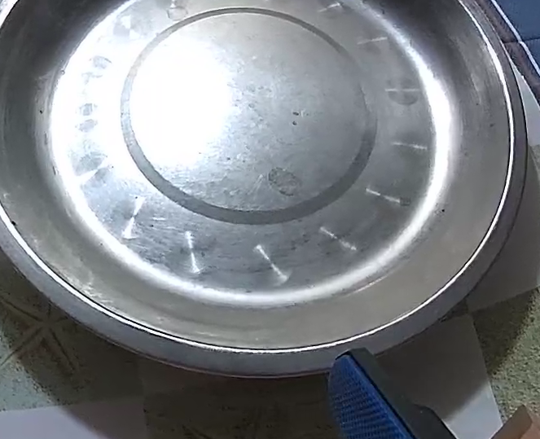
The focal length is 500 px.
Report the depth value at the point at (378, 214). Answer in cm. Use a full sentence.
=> The camera's distance to the point at (378, 214) comes out to 20.6 cm.
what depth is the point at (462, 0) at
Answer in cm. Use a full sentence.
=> The point at (462, 0) has a depth from the camera of 21.5 cm.
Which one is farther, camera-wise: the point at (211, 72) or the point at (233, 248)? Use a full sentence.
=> Of the point at (211, 72) and the point at (233, 248), the more remote from the camera is the point at (211, 72).
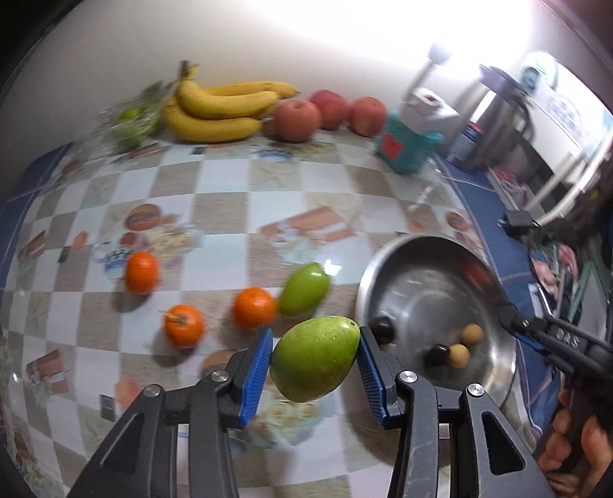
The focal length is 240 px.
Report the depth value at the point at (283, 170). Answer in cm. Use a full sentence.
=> The camera's distance to the point at (283, 170) comes out to 29.3 cm.
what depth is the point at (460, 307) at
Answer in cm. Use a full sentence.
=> The point at (460, 307) has a depth from the camera of 25.4 cm.
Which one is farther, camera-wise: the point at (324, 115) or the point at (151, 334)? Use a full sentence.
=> Of the point at (324, 115) and the point at (151, 334), the more remote from the camera is the point at (324, 115).
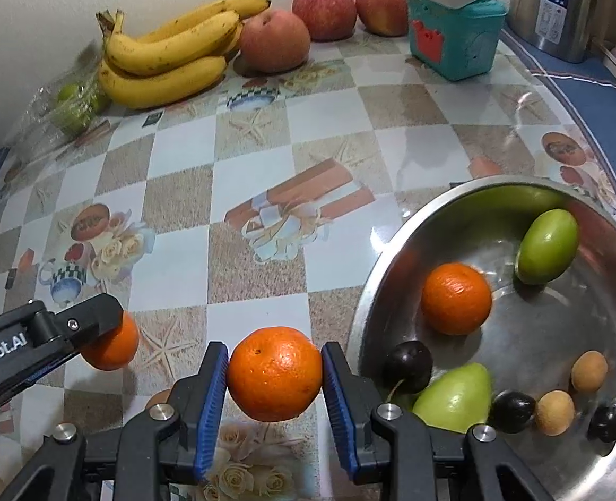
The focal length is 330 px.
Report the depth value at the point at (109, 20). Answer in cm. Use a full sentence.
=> The camera's distance to the point at (109, 20) comes out to 26.9 cm.
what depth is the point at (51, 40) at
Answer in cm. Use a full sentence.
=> The point at (51, 40) has a depth from the camera of 30.8 cm.
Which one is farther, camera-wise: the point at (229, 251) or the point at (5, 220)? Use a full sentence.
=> Of the point at (229, 251) and the point at (5, 220), the more remote from the camera is the point at (5, 220).
